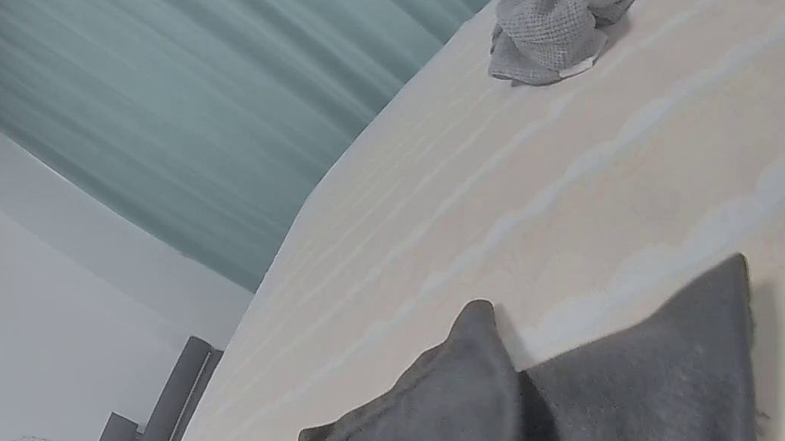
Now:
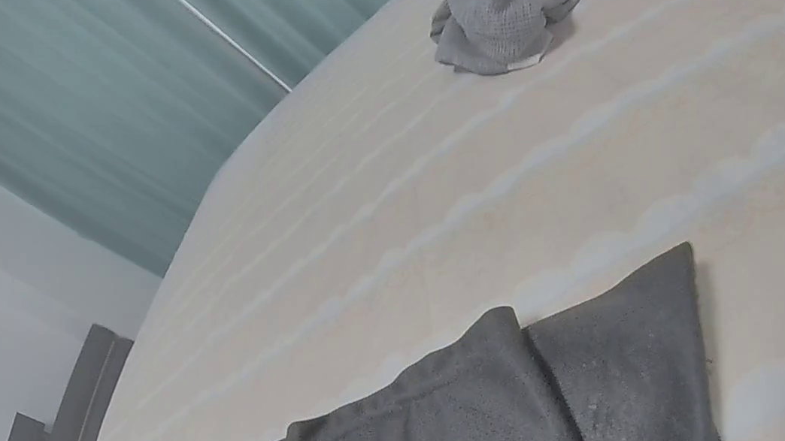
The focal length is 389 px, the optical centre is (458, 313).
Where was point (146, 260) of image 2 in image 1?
[247, 281]
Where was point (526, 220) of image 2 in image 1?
[565, 236]
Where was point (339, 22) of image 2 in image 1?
[414, 49]
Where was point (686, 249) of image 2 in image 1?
[737, 264]
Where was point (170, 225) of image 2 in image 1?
[266, 246]
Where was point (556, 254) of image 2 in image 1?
[593, 274]
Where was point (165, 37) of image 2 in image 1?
[254, 71]
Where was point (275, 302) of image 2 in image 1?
[332, 322]
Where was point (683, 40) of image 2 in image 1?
[742, 21]
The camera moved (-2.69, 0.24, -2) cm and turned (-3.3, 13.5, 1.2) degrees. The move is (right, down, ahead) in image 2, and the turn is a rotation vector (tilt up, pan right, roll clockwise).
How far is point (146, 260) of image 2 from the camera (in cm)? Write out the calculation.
In image 1: (247, 281)
Lens distortion: too large to triangulate
Estimated depth ≈ 196.1 cm
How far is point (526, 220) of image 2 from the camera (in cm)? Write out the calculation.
In image 1: (565, 236)
Lens distortion: small
With the camera's turn undone = (565, 236) rotated by (3.3, -13.5, -1.2) degrees = (470, 214)
Parallax in x = 470 - 526 = -56 px
Pixels from centre = 470 - 458 = 12 px
Depth = (focal length × move right - pixels from centre × move ahead) / parallax = (389 × (-2.69) - 12 × (-2)) / (-56) = (-1046.41 - (-24)) / (-56) = -1022.41 / (-56) = 18.3 cm
